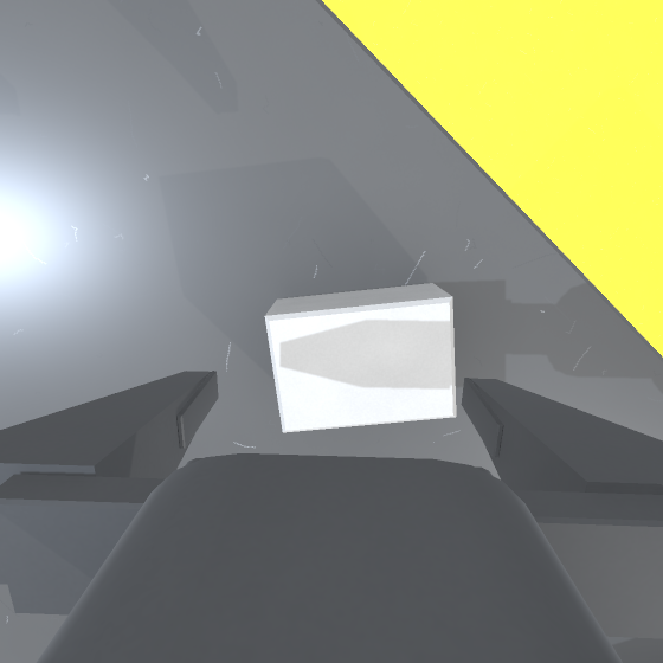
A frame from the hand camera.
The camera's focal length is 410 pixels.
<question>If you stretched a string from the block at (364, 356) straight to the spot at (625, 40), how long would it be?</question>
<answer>114.7cm</answer>
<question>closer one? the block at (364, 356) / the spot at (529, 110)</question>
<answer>the block at (364, 356)</answer>
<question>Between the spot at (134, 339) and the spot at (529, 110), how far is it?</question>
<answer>103.4cm</answer>
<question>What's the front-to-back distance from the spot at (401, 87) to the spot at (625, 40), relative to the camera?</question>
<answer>73.5cm</answer>
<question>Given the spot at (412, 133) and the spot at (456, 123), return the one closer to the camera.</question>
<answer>the spot at (412, 133)</answer>
